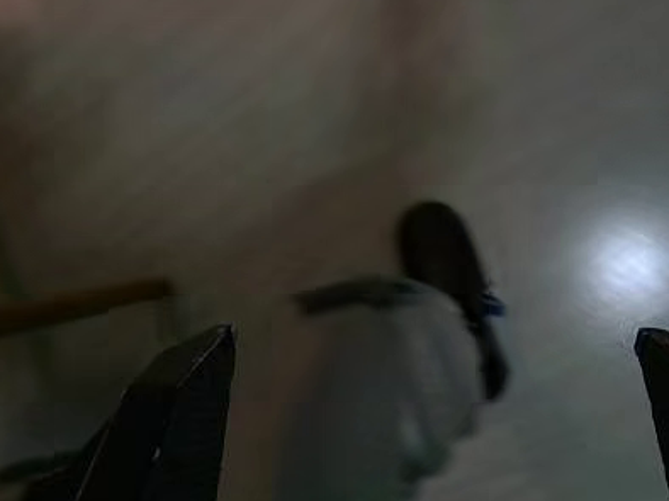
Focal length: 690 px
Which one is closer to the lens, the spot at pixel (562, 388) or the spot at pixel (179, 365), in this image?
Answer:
the spot at pixel (179, 365)
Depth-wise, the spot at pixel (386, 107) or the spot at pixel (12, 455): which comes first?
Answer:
the spot at pixel (386, 107)
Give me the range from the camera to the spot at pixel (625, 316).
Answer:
about 56.4 centimeters
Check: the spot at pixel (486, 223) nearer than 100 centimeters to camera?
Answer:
yes
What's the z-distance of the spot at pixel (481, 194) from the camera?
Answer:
about 58.8 centimeters
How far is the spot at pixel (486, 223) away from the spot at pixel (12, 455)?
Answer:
about 59.6 centimeters
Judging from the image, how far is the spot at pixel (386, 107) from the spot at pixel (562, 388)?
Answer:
about 28.9 centimeters
